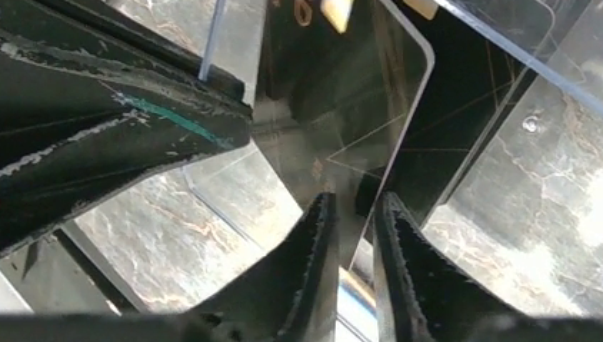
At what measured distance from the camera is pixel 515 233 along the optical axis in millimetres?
191

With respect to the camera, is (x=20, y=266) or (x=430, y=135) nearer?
(x=430, y=135)

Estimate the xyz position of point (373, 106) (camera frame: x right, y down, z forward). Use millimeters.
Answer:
(18, -15, 146)

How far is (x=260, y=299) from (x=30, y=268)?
0.439m

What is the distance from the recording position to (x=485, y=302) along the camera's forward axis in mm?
80

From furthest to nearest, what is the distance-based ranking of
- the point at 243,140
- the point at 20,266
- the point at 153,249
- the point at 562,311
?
the point at 20,266 → the point at 153,249 → the point at 562,311 → the point at 243,140

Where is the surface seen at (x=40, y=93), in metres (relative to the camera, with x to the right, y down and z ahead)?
(-0.053, -0.016, 0.130)

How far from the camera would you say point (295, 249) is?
0.105 metres

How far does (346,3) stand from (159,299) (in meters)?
0.280

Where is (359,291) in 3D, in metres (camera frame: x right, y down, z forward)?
(0.024, 0.048, 0.249)

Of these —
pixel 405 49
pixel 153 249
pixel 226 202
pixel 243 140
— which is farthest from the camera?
pixel 153 249

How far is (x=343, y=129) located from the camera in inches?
6.14

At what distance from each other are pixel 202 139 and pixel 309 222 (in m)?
0.052

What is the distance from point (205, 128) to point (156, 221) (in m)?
0.188

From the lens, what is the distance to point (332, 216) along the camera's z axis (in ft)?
0.416

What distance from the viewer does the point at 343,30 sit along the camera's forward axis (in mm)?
141

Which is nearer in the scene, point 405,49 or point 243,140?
point 405,49

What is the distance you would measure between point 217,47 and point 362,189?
0.181ft

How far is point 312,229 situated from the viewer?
0.115 meters

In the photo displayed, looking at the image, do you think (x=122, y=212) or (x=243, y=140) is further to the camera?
(x=122, y=212)

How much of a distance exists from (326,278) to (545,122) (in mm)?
93

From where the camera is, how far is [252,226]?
0.281 metres

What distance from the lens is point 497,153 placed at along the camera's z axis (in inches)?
7.15
